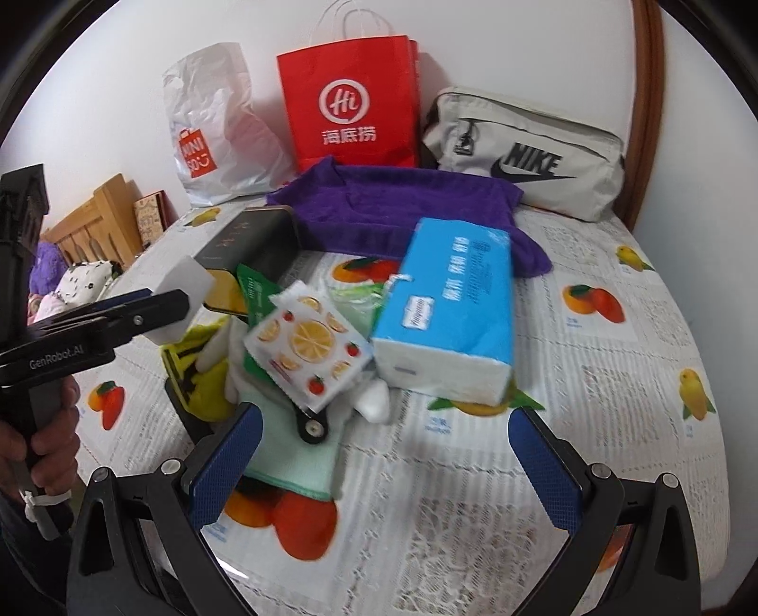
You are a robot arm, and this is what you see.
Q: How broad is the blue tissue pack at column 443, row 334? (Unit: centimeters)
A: 8.4 centimeters
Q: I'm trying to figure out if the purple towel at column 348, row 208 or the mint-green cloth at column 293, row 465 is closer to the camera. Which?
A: The mint-green cloth
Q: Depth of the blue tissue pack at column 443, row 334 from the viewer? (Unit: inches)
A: 6.7 inches
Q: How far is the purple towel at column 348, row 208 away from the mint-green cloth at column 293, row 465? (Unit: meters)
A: 0.340 meters
